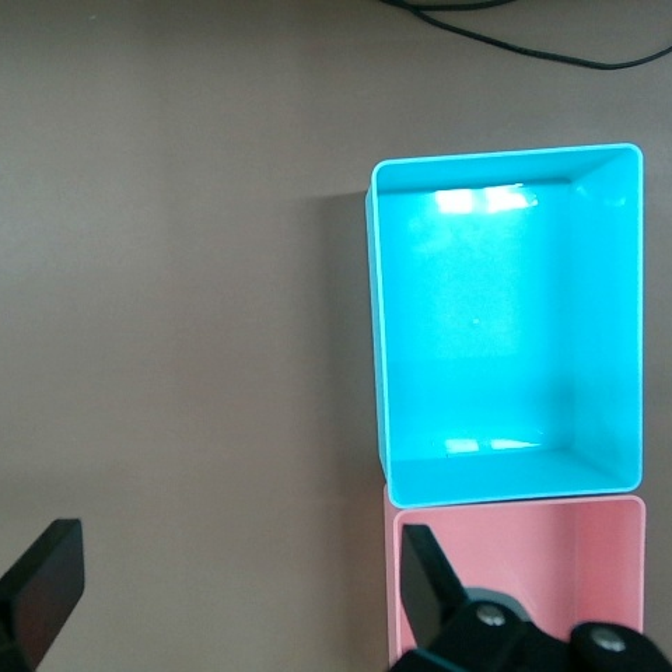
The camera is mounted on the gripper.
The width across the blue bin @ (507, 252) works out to 25 cm.
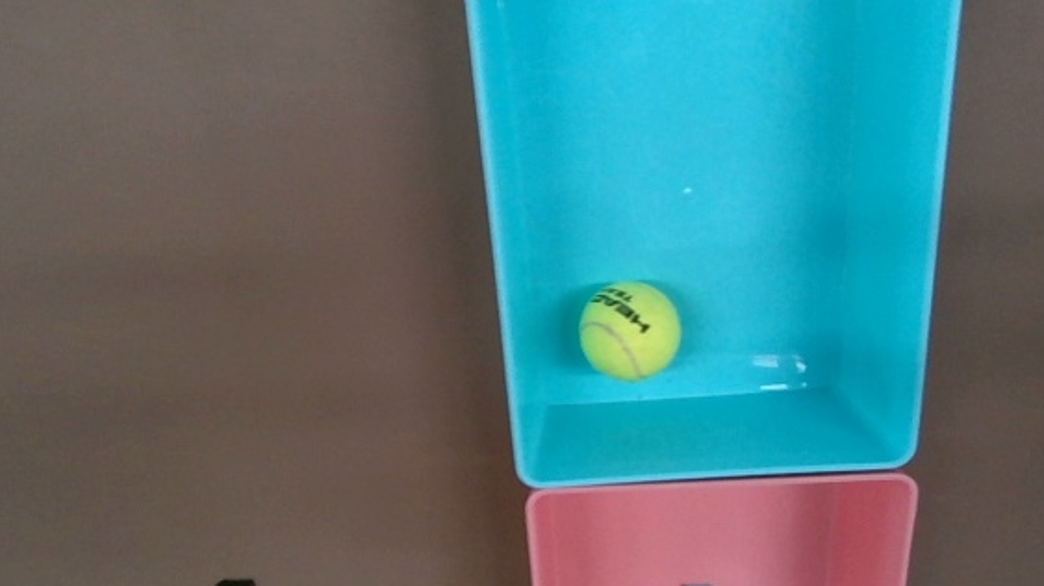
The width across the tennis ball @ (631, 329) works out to 6 cm.
